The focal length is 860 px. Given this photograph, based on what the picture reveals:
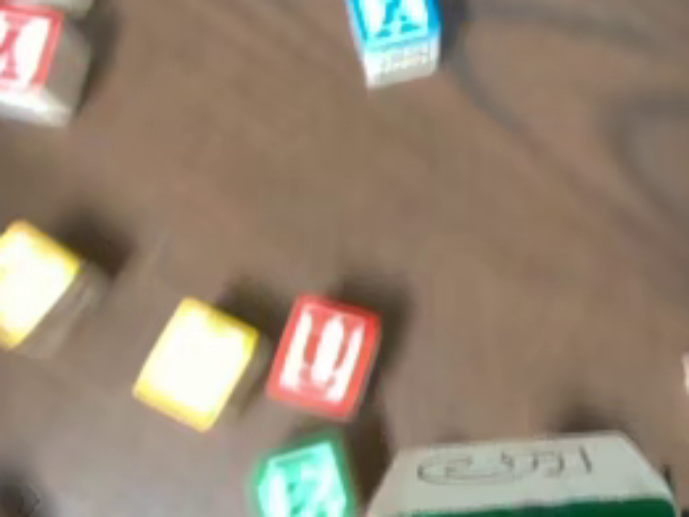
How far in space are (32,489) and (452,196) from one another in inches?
7.49

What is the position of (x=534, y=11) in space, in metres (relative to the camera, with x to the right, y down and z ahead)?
(0.081, -0.105, 0.357)

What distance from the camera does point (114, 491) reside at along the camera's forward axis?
33.2cm

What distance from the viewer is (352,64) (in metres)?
0.359

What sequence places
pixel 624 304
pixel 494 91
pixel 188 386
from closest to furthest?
pixel 188 386
pixel 624 304
pixel 494 91

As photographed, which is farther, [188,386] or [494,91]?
[494,91]

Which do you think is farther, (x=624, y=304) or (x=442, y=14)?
(x=442, y=14)

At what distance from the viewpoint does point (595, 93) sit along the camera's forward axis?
0.347 meters

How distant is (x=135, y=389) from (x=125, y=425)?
14mm

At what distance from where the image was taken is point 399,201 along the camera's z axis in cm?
34.5

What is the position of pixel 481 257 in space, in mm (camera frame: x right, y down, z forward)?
(55, -1, 337)

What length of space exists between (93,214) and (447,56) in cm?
15.4

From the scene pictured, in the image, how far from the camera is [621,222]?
335 mm

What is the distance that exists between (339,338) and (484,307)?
0.063 meters

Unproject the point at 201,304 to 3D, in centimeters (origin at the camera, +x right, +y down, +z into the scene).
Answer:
(-5.3, 1.8, 34.4)

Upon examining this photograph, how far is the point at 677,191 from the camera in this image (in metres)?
0.335

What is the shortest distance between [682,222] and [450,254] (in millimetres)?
96

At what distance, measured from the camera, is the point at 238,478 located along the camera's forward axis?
1.077 feet

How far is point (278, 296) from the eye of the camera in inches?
13.46

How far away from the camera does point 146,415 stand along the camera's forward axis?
1.105 feet

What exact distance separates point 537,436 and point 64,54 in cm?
23.0

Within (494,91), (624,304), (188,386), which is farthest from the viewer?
(494,91)

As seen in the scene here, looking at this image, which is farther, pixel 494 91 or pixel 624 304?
pixel 494 91
